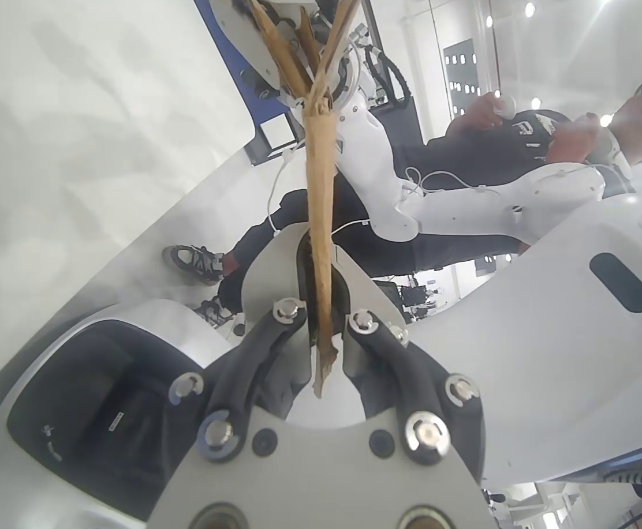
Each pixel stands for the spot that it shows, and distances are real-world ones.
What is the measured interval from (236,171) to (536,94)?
6.925 metres

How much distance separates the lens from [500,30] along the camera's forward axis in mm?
5586

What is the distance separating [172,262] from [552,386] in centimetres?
120.4

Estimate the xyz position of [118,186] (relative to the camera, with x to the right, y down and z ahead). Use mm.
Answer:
(-204, -78, 270)

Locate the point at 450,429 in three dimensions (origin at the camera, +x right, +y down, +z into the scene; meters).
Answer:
(0.031, 0.039, 0.065)

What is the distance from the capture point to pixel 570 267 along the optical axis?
0.914ft

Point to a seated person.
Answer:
(486, 156)

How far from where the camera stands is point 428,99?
255.79 inches

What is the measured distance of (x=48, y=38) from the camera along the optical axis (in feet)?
0.734

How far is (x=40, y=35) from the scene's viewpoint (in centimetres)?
21.7

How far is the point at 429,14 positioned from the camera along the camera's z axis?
587.6cm

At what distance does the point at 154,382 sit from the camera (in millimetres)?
659

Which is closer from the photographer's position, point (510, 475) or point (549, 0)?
point (510, 475)

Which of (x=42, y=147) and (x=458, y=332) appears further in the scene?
(x=458, y=332)

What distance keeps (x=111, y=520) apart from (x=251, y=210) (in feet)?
5.493

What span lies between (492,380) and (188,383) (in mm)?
327

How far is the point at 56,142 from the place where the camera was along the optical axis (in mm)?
222

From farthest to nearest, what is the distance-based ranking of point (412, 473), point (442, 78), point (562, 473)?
point (442, 78) > point (562, 473) > point (412, 473)
